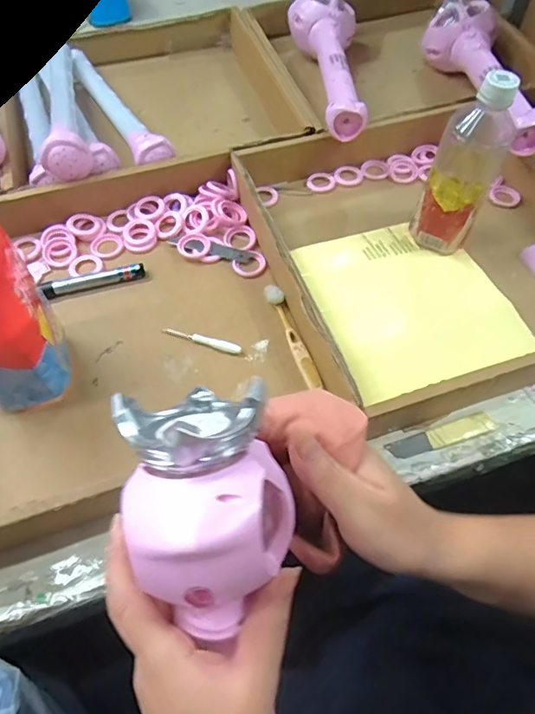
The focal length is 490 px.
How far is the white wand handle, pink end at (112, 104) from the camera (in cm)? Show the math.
Edge pixels: (70, 51), (173, 157)
Physical span across the line of sight ≈ 20.3 cm
Span in the image = √((173 - 70)² + (157 - 51)²) = 148 px
Depth = focal length × physical span / span in the image = 490 × 20.3 / 148 = 67.2 cm
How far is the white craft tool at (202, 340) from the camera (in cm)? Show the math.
Edge pixels: (162, 329), (243, 353)
Physical span across the line of sight ≈ 8.5 cm
Span in the image = √((243 - 162)² + (353 - 329)²) = 84 px
Depth = focal length × physical span / span in the image = 490 × 8.5 / 84 = 49.6 cm
